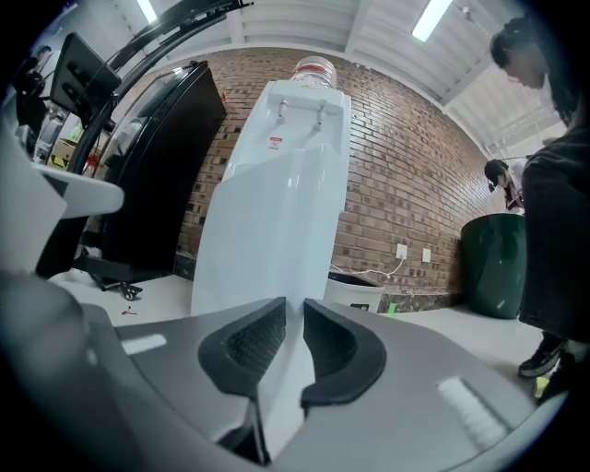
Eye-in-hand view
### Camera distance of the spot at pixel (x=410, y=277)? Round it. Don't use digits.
seventy-two centimetres

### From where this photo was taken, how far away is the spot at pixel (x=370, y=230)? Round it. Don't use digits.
seventy-two centimetres

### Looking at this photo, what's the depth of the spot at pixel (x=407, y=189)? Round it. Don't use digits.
seventy-seven centimetres

